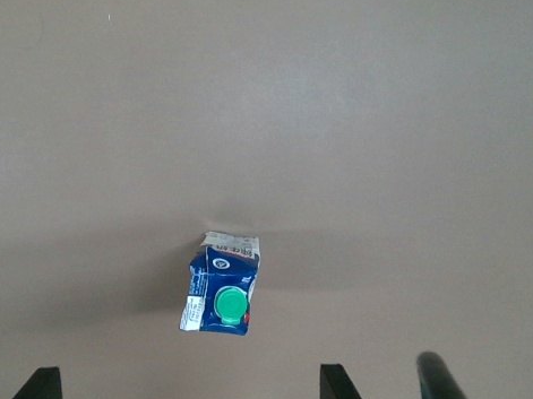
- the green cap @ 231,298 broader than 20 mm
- Yes
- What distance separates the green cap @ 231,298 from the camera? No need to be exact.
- About 43 cm
